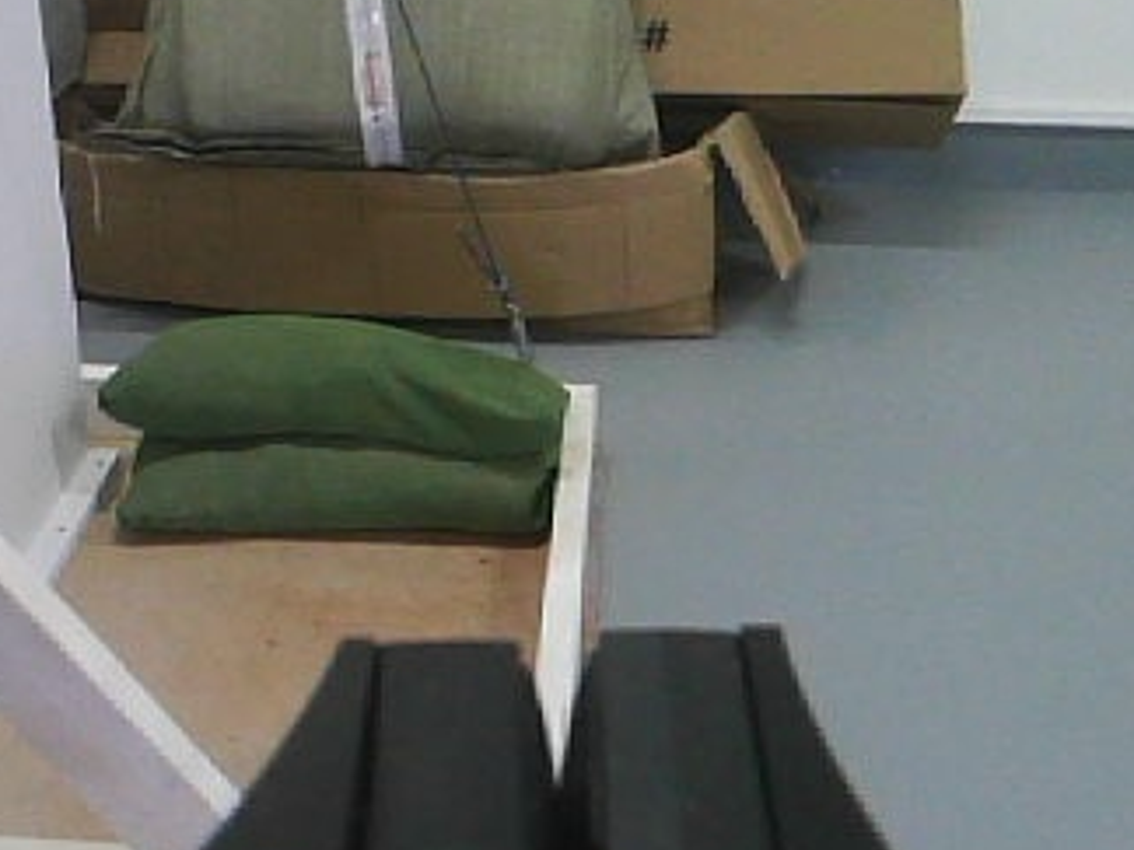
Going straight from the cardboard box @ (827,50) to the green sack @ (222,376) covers 1.0 meters.
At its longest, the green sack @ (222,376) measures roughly 0.5 meters.
